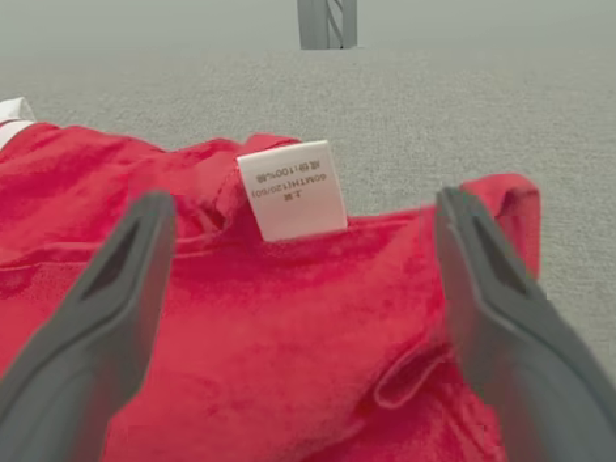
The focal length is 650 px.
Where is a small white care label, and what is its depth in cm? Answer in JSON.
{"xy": [292, 191], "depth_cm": 17.5}
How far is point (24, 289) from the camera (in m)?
0.220
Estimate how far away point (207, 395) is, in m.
0.159
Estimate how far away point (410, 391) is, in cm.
15.9
